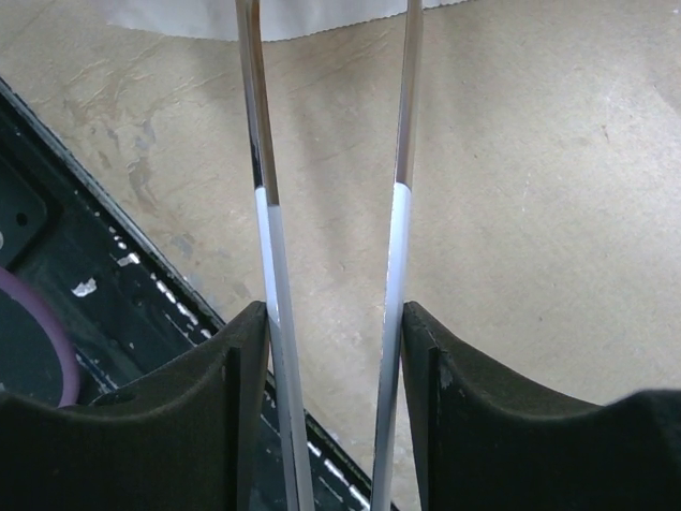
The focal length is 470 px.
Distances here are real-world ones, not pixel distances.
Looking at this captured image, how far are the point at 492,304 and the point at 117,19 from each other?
21.4 centimetres

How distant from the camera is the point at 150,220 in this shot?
0.736 feet

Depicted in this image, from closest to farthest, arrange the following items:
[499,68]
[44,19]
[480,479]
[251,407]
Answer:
[480,479], [251,407], [499,68], [44,19]

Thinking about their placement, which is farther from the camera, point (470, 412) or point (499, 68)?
point (499, 68)

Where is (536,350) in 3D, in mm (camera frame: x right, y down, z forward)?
(89, 43, 209)

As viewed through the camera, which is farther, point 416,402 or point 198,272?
point 198,272

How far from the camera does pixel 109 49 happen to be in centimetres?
21.3

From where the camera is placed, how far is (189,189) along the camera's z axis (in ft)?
0.718

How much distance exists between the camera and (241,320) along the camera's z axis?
123mm

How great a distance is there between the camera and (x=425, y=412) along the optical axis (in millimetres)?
106

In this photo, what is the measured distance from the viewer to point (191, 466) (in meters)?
0.069

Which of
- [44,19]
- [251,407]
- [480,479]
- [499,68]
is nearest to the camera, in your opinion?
[480,479]

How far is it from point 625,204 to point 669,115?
38mm

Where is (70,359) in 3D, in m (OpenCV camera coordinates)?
(-0.128, 0.049, 0.217)

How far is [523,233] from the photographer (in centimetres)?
20.1

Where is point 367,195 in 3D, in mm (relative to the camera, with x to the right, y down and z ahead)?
(12, -27, 208)

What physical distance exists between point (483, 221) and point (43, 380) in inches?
9.22

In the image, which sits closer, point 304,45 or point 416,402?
point 416,402

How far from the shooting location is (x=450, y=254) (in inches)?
8.15

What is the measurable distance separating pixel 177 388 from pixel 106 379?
18.8 cm

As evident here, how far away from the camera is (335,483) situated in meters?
0.231

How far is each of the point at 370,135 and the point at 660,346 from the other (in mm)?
157

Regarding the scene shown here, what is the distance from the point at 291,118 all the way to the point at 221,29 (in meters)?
0.049
